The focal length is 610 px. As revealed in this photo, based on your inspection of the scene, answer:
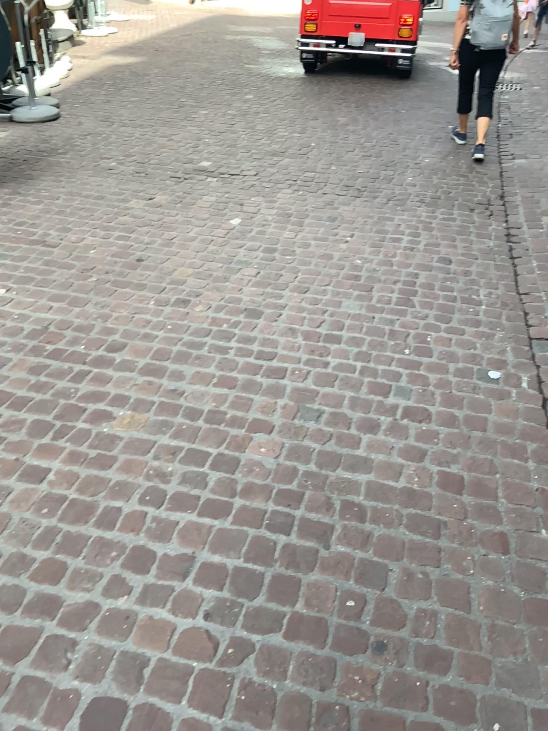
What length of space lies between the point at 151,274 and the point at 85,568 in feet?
6.19

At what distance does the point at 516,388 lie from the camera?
2402 mm

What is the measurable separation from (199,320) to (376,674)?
1.80 metres

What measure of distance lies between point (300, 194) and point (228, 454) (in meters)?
2.69

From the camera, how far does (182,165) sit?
4844 mm

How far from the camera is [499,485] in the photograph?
196 cm

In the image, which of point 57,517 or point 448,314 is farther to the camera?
point 448,314

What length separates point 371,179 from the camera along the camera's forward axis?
15.0 feet

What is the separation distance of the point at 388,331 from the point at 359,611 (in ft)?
4.78

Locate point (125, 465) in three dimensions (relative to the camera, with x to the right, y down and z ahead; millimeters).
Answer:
(-497, 364, 2045)

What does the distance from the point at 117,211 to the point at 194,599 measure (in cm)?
302

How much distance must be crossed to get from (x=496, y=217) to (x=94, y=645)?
3.57 metres

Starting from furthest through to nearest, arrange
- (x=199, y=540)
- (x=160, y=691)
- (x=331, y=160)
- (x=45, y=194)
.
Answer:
1. (x=331, y=160)
2. (x=45, y=194)
3. (x=199, y=540)
4. (x=160, y=691)

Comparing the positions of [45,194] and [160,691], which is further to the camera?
[45,194]

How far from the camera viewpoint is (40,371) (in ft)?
8.25

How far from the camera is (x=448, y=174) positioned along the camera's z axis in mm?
4730

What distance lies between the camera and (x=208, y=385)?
2.43 meters

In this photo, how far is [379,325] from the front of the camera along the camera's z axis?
2.81m

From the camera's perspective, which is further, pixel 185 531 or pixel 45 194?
pixel 45 194

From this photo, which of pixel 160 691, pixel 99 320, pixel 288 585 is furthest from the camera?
pixel 99 320

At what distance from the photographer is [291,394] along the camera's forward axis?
2383 mm

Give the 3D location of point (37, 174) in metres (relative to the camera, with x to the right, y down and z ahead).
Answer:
(-1.81, -1.41, 4.65)

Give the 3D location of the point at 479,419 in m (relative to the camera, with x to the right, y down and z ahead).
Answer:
(0.77, 0.23, 2.24)
